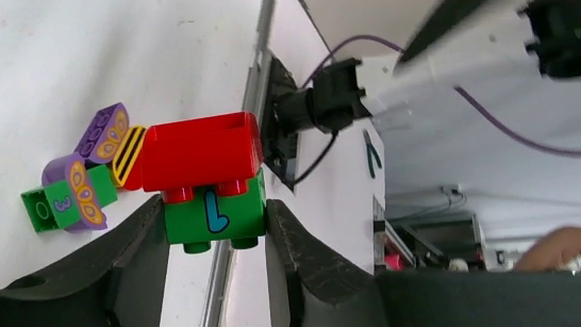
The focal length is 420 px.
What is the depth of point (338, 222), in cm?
79.7
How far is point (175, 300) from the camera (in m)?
0.413
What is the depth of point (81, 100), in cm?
36.5
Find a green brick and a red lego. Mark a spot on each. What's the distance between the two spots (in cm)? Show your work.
Green brick: pixel (187, 224), depth ≈ 13.6 cm
Red lego: pixel (213, 150), depth ≈ 13.0 cm
Difference in the image plane ≈ 2.5 cm
Depth difference = 13.6 - 13.0 = 0.6 cm
Distance = √(difference in the image plane² + depth difference²) = √(2.5² + 0.6²) = 2.6 cm
